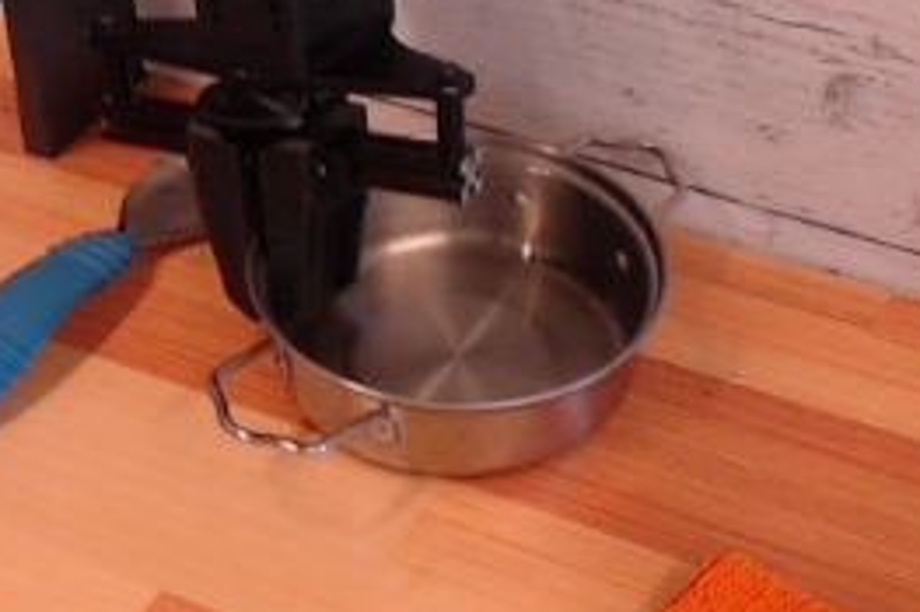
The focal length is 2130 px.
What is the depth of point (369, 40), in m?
0.503
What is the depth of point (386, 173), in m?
0.497
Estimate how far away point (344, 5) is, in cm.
49.5
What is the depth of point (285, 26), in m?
0.481
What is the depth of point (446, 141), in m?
0.487
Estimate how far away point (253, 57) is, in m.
0.489
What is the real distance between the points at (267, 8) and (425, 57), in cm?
3.8
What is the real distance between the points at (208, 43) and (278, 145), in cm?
2.9
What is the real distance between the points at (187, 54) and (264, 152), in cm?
2.9
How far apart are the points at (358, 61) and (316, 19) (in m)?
0.014
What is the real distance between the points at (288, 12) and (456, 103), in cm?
4.3
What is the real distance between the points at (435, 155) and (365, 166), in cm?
1.9
